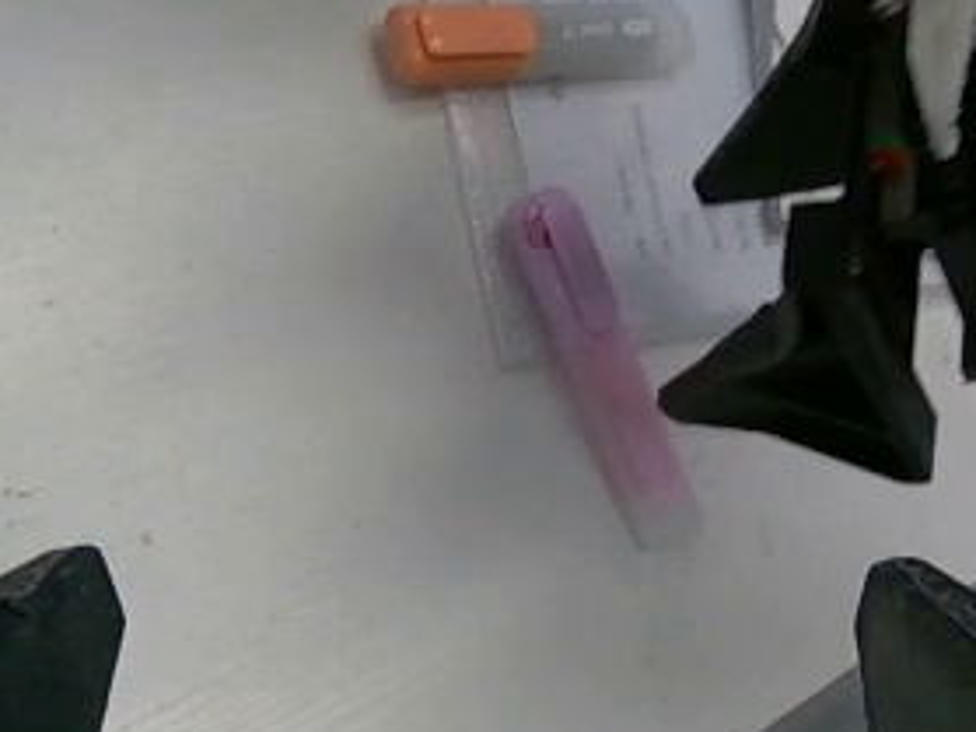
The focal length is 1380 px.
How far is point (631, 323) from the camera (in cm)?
44.6
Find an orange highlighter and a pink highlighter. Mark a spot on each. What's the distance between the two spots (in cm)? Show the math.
Orange highlighter: at (442, 47), depth ≈ 39.6 cm
Pink highlighter: at (543, 232), depth ≈ 41.1 cm
Offset in the image plane ≈ 5.9 cm
Depth offset = 41.1 - 39.6 = 1.5 cm
Straight-line distance = √(offset in the image plane² + depth offset²) = √(5.9² + 1.5²) = 6.1 cm
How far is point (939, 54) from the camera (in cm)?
27.9
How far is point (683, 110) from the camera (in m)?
0.477
